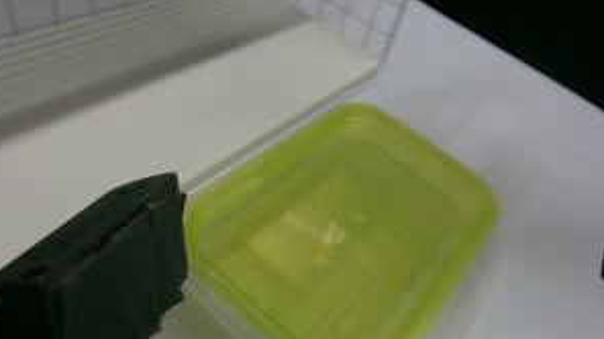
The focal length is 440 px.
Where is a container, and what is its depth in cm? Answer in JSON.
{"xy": [339, 250], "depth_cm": 25.1}
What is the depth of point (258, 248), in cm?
23.3
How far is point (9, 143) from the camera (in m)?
0.223
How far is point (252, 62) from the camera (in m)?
0.328
